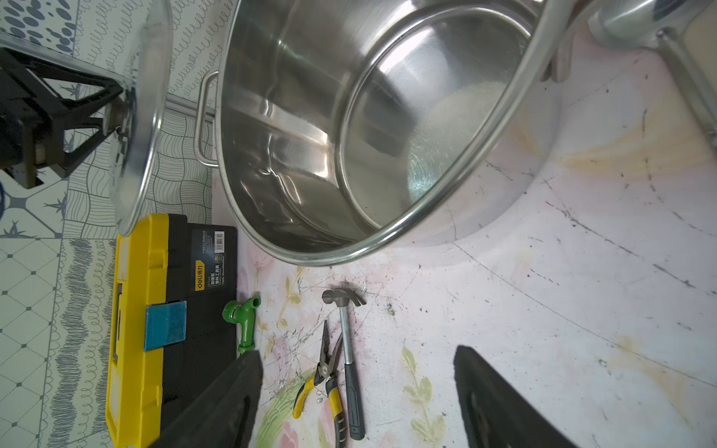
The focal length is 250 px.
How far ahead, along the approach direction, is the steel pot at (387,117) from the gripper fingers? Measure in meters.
Something like 0.275 meters.
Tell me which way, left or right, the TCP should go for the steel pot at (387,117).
Right.
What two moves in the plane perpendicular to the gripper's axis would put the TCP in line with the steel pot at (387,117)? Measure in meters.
Go 0.038 meters to the right and 0.053 meters up.
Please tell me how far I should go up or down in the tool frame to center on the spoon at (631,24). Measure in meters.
The up/down offset of the spoon at (631,24) from the tool axis, in the gripper's own frame, is 0.122 meters up.
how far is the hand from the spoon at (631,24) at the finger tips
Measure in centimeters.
26.5 centimeters, roughly.
